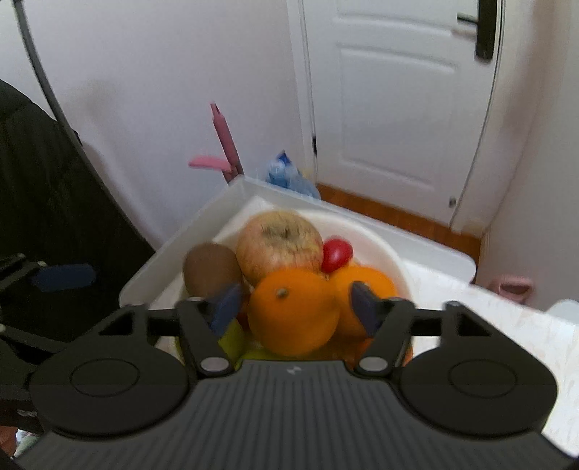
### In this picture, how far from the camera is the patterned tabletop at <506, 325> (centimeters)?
18.3 centimeters

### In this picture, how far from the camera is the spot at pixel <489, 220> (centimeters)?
104.1 centimeters

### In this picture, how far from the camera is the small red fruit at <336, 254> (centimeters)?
23.4 centimeters

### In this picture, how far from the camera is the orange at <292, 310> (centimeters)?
14.7 centimeters

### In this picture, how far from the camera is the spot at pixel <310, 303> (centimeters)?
14.9 centimeters

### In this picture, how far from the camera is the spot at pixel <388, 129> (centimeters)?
105.9 centimeters

